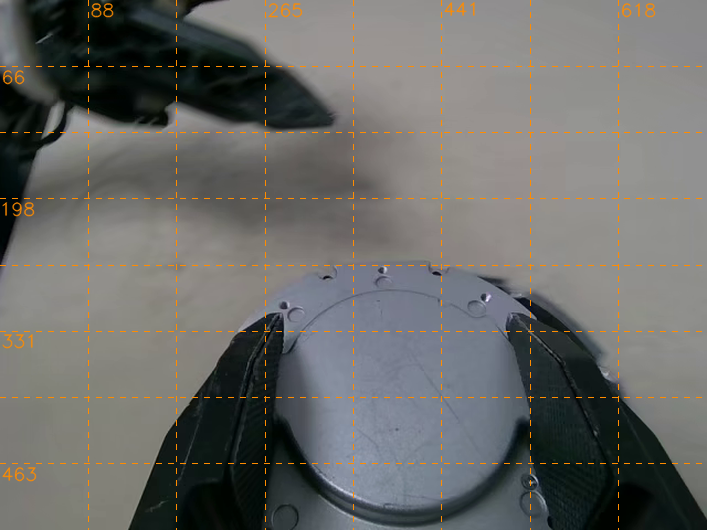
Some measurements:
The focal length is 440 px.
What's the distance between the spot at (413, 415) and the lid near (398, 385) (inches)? approx. 0.3 inches
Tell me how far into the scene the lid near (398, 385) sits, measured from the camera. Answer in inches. approx. 3.6 inches
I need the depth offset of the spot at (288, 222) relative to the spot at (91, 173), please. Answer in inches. approx. -2.1 inches
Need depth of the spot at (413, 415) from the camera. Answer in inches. approx. 3.4 inches
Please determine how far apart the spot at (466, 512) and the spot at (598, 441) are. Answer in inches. approx. 1.1 inches
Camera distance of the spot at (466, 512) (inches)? approx. 3.0 inches
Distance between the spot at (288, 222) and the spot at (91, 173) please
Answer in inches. approx. 5.3 inches
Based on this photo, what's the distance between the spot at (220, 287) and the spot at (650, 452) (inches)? approx. 5.8 inches
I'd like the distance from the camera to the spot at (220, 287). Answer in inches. approx. 6.9 inches
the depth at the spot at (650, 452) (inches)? approx. 2.5 inches
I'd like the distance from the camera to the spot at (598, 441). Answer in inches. approx. 2.5 inches
